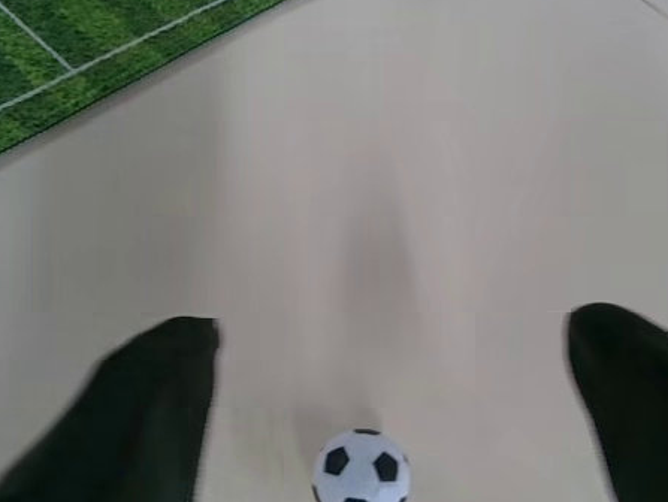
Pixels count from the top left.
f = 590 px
the spot at pixel (151,63) depth value ... 21.8 cm
sensor-to-soccer ball distance ... 13.3 cm
